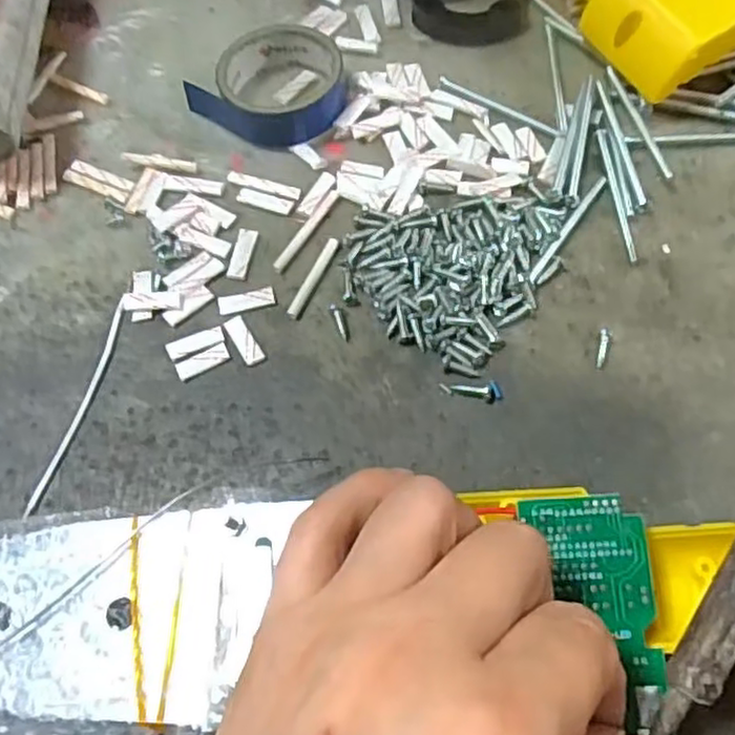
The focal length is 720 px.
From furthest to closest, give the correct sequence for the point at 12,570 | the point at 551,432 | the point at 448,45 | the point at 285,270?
1. the point at 448,45
2. the point at 285,270
3. the point at 551,432
4. the point at 12,570

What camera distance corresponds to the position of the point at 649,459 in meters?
0.243

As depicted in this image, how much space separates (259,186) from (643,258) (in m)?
0.154

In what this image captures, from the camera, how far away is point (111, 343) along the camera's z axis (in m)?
0.267

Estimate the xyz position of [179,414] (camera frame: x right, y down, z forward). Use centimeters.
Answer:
(-6.7, 1.7, 25.5)

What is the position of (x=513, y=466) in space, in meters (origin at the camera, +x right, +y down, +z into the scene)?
(0.050, 0.034, 0.244)

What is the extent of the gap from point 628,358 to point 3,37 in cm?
27.1

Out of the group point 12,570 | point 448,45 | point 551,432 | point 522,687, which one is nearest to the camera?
point 522,687

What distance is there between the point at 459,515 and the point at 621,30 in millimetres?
226

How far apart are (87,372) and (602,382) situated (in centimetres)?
18.6

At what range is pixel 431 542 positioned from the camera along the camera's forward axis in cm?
15.8

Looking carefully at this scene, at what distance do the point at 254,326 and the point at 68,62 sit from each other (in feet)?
0.545

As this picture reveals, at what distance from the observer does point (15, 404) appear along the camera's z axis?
0.850 ft

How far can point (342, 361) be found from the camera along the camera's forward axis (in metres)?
0.261

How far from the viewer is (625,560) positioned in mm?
193

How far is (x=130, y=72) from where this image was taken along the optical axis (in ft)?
1.069

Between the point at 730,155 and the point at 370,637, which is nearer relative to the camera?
the point at 370,637

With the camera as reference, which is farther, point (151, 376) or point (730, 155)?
point (730, 155)

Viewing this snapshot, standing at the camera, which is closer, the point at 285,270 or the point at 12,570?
the point at 12,570

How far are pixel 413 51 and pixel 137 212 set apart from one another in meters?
0.144

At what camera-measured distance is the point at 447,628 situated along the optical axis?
0.138 m

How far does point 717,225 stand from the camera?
0.920 feet

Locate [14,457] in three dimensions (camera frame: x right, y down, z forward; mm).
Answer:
(-123, 31, 250)
